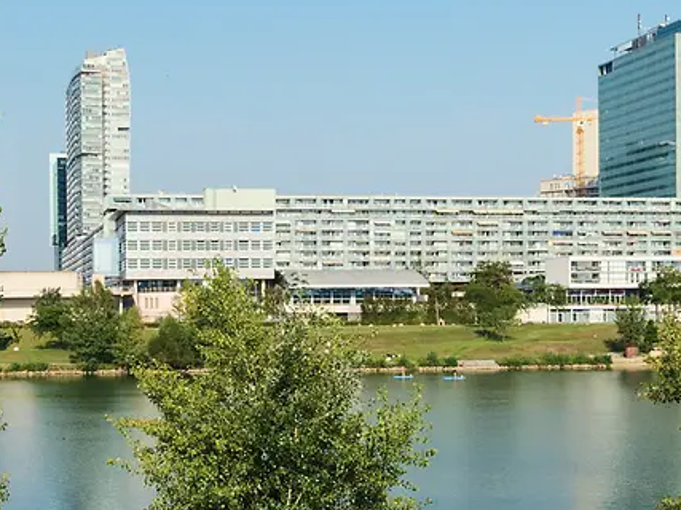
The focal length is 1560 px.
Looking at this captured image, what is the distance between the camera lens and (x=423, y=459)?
88.0ft

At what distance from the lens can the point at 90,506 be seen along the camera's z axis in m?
72.0

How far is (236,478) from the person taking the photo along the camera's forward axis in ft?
81.8

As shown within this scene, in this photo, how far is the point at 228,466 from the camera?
988 inches

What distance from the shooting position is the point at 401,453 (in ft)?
85.1

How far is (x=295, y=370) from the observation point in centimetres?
2589

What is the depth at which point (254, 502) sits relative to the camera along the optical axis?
2523cm
